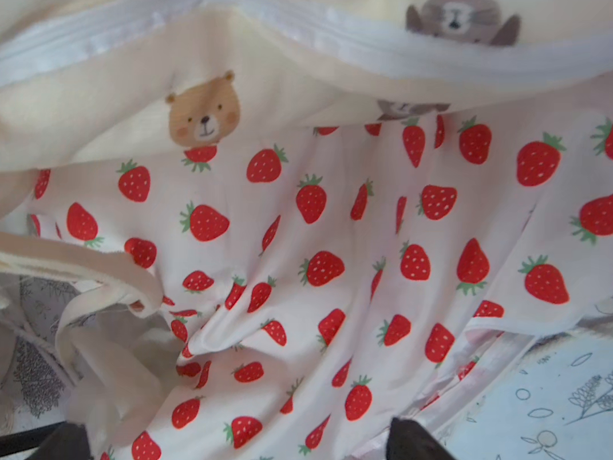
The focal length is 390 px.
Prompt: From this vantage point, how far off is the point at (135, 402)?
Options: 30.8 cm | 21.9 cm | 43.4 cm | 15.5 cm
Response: 21.9 cm

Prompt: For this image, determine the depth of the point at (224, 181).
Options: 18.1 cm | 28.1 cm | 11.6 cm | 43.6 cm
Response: 18.1 cm

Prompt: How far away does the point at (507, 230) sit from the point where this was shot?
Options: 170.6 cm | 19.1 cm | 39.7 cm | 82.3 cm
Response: 19.1 cm

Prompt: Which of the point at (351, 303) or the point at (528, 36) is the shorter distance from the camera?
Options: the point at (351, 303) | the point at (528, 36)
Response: the point at (528, 36)

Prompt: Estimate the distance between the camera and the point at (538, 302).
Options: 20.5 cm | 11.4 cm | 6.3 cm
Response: 20.5 cm

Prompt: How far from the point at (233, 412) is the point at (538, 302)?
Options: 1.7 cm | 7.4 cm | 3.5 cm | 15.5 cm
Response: 15.5 cm

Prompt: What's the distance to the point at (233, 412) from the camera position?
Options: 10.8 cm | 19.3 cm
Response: 19.3 cm

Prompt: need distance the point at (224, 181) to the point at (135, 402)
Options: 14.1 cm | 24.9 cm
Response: 14.1 cm

